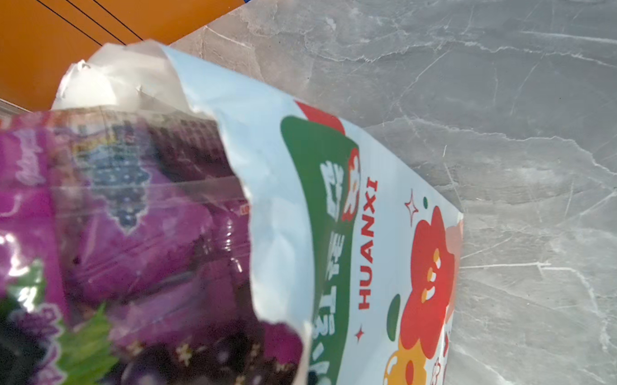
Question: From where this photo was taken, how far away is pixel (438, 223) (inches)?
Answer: approx. 7.9 inches

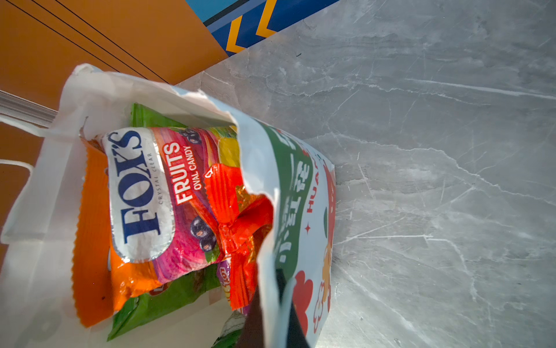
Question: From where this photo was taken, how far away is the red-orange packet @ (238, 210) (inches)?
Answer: approx. 4.3 inches

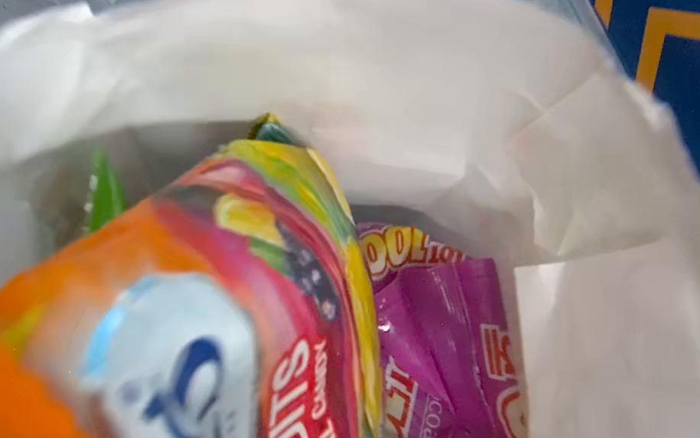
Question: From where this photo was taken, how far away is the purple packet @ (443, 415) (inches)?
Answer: approx. 7.5 inches

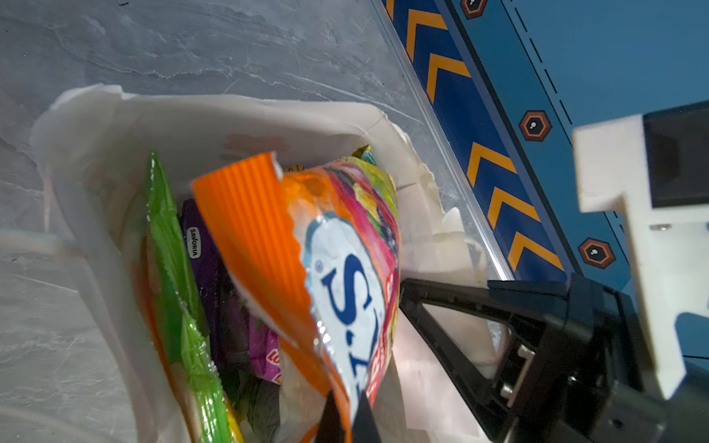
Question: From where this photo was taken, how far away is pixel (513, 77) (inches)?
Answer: approx. 19.2 inches

